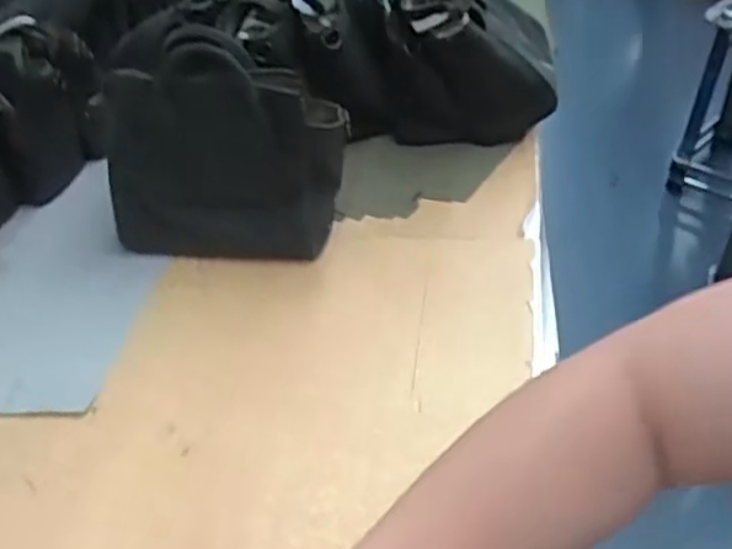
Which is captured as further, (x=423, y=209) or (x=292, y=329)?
(x=423, y=209)

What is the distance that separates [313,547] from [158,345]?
0.938ft

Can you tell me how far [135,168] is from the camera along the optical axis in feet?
2.862

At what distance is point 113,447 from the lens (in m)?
0.704

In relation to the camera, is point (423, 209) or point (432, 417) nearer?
point (432, 417)

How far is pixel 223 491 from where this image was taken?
2.173 ft

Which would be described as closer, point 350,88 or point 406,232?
point 406,232

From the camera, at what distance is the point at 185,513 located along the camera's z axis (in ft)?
2.142

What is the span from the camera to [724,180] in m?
2.180

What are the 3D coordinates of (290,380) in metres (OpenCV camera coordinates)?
(-0.071, 0.101, 0.744)

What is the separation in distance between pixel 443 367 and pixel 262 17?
53.1 cm

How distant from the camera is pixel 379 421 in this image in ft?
2.327

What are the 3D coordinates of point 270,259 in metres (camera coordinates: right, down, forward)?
(-0.109, -0.017, 0.900)

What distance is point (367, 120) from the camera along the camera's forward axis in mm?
1113

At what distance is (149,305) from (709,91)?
1.918 metres

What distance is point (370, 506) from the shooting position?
645mm

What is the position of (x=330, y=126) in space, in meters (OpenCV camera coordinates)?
(-0.037, -0.154, 0.820)

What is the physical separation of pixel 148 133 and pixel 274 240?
17.6 centimetres

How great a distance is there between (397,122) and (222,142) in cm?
34.1

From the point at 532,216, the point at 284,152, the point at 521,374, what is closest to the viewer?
the point at 521,374

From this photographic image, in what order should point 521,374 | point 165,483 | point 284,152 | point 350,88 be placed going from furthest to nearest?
point 350,88 > point 284,152 > point 521,374 > point 165,483

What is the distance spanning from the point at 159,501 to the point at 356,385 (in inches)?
7.89

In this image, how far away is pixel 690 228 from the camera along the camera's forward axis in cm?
224.9
